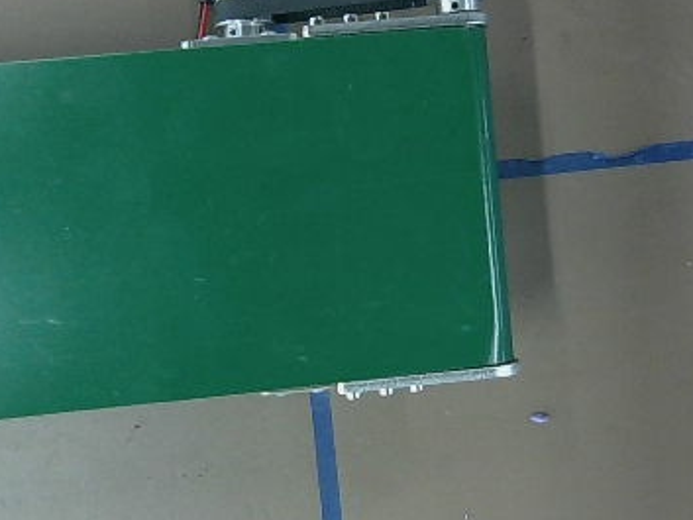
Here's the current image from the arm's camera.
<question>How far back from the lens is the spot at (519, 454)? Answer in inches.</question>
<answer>About 18.6 inches.</answer>
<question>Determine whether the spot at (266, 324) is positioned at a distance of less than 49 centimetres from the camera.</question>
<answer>Yep.</answer>
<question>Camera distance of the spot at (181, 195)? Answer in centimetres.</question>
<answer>I'd estimate 38.9 centimetres.</answer>
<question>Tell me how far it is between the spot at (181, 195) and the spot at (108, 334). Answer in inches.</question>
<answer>Close to 2.6 inches.</answer>
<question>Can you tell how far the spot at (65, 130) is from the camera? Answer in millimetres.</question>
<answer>Estimated at 386 millimetres.</answer>
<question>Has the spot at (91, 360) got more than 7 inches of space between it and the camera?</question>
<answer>Yep.</answer>
